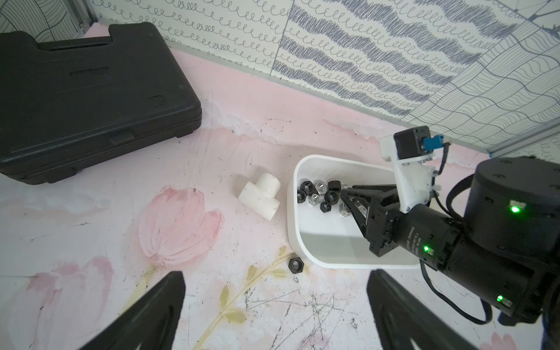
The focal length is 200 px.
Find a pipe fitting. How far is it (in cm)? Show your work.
Location: (260, 195)
Opposite edges: (253, 210), (275, 177)
Size in pixels = sqrt((275 - 253)^2 + (210 - 177)^2) = 40 px
True size ≈ 6.1 cm
Distance = focal length * true size / size in pixels = 200 * 6.1 / 40 = 30.5 cm
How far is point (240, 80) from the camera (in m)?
0.45
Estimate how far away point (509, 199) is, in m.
0.16
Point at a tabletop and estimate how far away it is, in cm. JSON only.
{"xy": [212, 145], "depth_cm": 35.3}
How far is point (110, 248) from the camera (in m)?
0.25
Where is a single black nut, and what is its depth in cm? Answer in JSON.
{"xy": [296, 264], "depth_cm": 30.8}
